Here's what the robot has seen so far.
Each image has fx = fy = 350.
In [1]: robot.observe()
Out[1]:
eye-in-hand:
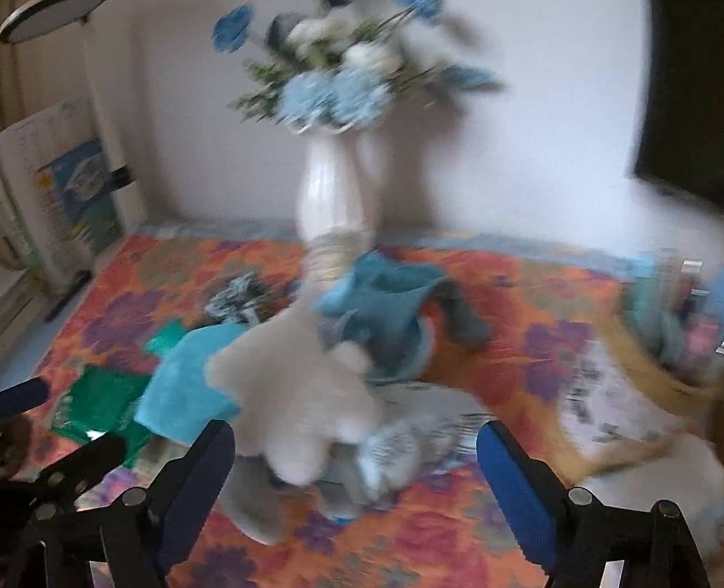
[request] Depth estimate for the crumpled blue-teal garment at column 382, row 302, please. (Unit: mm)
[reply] roughly 244 mm
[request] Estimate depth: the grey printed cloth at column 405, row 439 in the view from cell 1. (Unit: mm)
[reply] roughly 169 mm
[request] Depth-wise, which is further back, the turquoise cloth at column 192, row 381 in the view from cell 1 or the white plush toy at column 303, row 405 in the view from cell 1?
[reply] the turquoise cloth
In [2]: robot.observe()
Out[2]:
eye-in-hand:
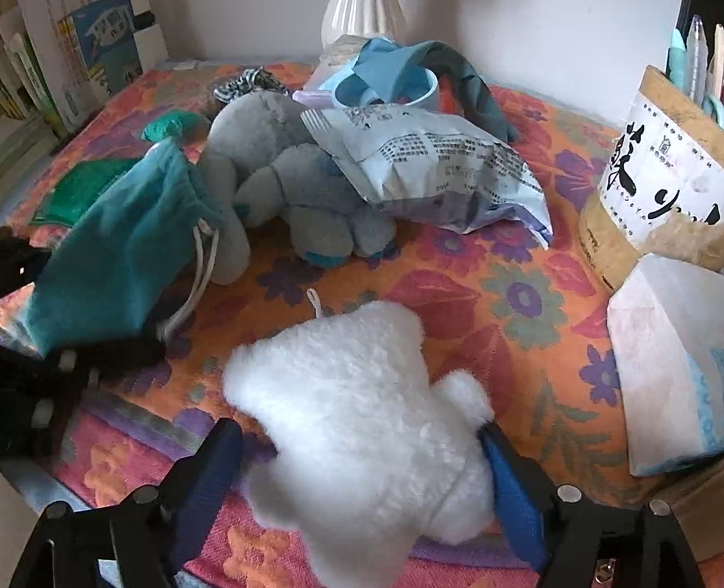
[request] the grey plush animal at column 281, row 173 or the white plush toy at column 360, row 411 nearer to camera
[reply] the white plush toy
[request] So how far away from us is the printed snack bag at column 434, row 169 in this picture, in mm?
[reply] roughly 131 mm
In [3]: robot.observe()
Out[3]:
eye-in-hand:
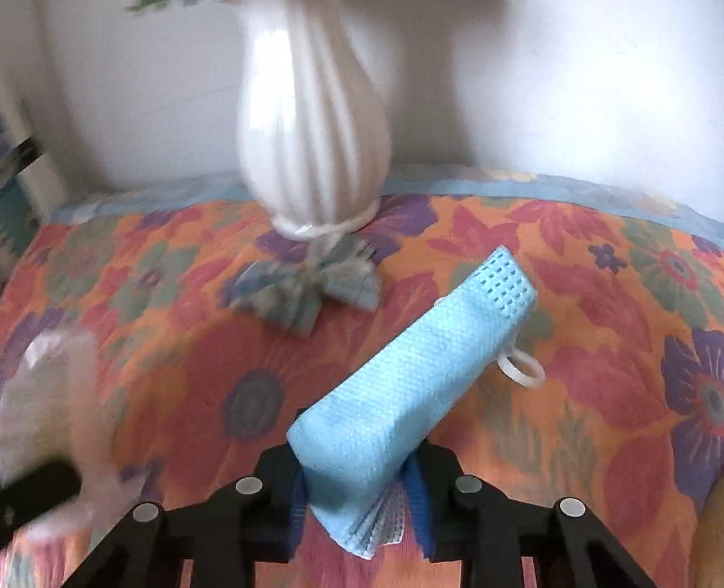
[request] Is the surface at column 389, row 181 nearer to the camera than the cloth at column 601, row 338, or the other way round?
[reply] the cloth at column 601, row 338
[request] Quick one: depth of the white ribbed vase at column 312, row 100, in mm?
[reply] roughly 157 mm
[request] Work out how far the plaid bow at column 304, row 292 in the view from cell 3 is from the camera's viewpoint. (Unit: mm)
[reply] roughly 169 mm
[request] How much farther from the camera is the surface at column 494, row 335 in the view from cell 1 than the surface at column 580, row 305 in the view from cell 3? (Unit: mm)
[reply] 145 mm
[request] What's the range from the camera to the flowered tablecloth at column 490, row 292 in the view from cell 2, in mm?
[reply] roughly 161 mm
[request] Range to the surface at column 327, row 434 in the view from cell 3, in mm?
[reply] roughly 83 mm
